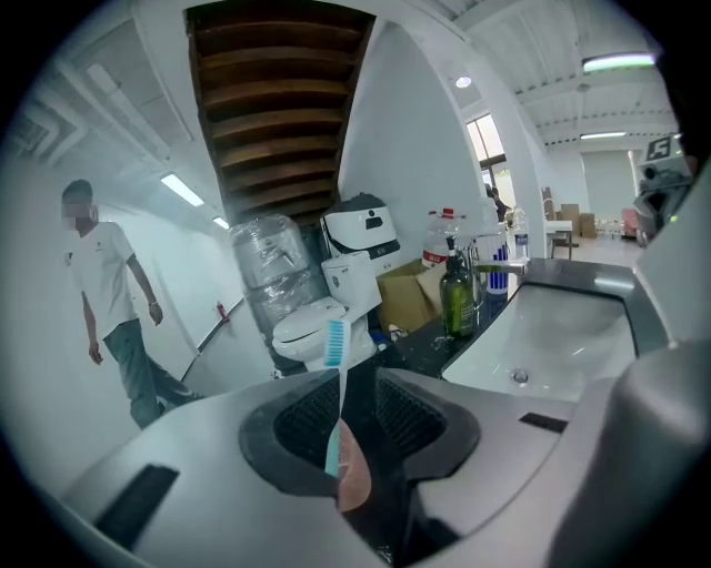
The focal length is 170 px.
What distance separates the green soap bottle at 456,301 from the camera? (in cm) No need to be exact. Spell it out. Twenty-seven centimetres
What distance separates the spot at 390,160 from the camera? (in cm) No need to be exact. Spell it out. One hundred eighteen centimetres
What distance separates the spot at 489,317 from the camera? (in cm) No need to be exact. Spell it out. Thirty-two centimetres
What distance separates the spot at 403,322 from the camera? (in cm) No need to be exact. Spell it out. Ninety-seven centimetres
What distance separates the spot at 246,152 from the camera? (in cm) No need to be exact. Spell it out. One hundred ten centimetres
What distance separates the spot at 271,355 from the camera? (in cm) No need to be exact. Spell it out. One hundred nine centimetres
the depth at the spot at 213,208? (in cm) No need to be exact. Spell it out. Two hundred ninety-nine centimetres
Depth to the spot at 356,229, please. (in cm) No need to be exact. Spell it out. One hundred twenty-three centimetres
